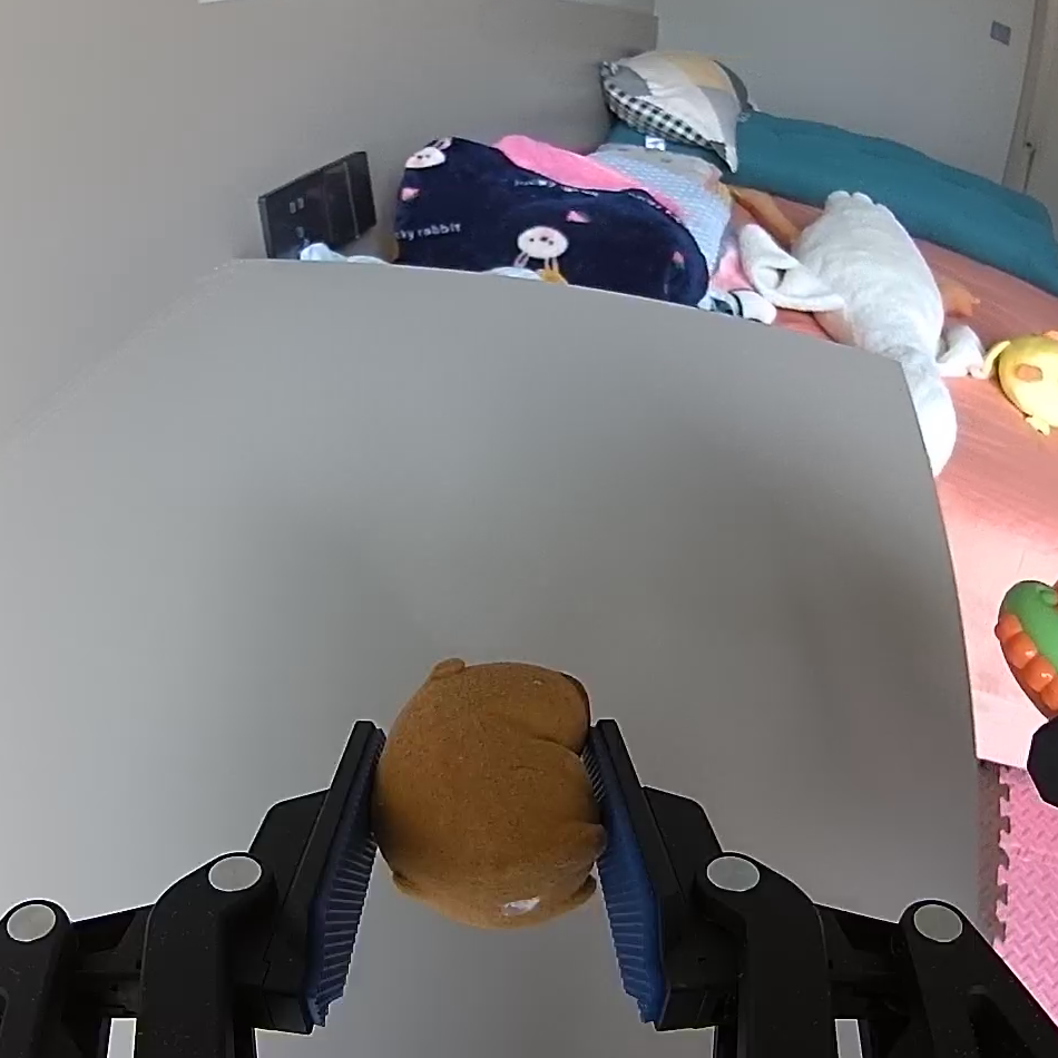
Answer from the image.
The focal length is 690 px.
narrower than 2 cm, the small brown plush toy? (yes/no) No.
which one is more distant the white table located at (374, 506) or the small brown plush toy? Probably the white table.
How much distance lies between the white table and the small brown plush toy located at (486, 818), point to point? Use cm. Approximately 20 cm.
